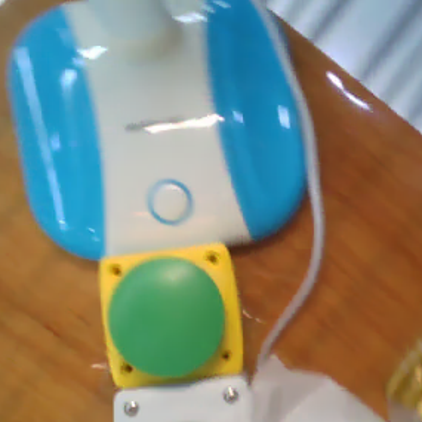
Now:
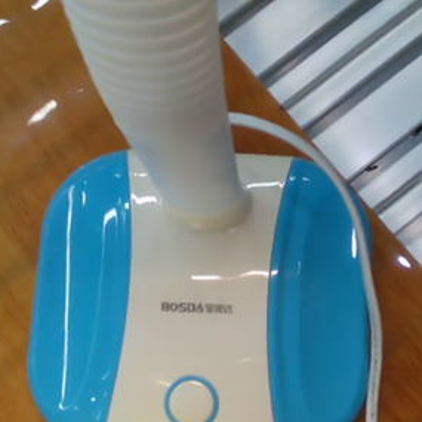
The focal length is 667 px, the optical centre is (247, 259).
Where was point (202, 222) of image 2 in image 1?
[145, 51]
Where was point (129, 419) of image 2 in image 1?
[122, 224]
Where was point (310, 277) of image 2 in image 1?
[243, 83]
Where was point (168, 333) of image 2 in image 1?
[137, 150]
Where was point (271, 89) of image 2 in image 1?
out of view
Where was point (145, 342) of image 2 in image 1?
[121, 161]
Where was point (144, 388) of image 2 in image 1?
[128, 197]
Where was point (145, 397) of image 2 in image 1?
[131, 204]
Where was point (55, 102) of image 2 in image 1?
out of view
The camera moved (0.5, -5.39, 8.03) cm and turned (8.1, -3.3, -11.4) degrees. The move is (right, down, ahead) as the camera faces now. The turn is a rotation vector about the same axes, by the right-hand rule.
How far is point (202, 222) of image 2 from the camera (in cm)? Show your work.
Match in image 1: (145, 51)
Lens distortion: small
Without the rotation = (145, 51) rotated by (-8.1, 3.3, 11.4) degrees = (219, 140)
Shift in y = 140 - 222 = -82 px
Pixels from centre = 140 - 259 = -119 px
Depth = (focal length * move down - pixels from centre * move ahead) / shift = (667 * (-5.39) - (-119) * 8.03) / (-82) = (-3595.13 - (-955.57)) / (-82) = -2639.56 / (-82) = 32.2 cm
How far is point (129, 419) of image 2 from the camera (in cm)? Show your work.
Match in image 1: (122, 224)
Lens distortion: small
Without the rotation = (122, 224) rotated by (-8.1, 3.3, 11.4) degrees = (161, 298)
Shift in y = 298 - 419 = -121 px
Pixels from centre = 298 - 259 = 39 px
Depth = (focal length * move down - pixels from centre * move ahead) / shift = (667 * (-5.39) - 39 * 8.03) / (-121) = (-3595.13 - 313.17) / (-121) = -3908.3 / (-121) = 32.3 cm
